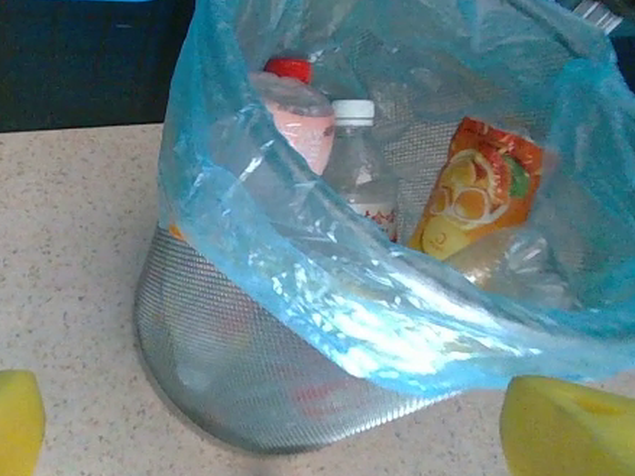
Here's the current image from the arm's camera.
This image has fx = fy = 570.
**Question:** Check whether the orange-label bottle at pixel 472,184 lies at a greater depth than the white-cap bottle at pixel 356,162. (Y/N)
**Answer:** N

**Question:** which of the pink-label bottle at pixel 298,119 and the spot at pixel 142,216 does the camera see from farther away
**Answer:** I'd go with the spot at pixel 142,216.

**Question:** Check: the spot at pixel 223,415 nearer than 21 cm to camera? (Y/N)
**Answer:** N

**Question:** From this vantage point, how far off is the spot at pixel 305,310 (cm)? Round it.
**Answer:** The spot at pixel 305,310 sits about 20 cm away.

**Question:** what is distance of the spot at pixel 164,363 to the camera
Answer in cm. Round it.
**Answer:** Approximately 36 cm.

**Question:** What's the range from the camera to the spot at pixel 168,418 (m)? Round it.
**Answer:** 0.40 m.

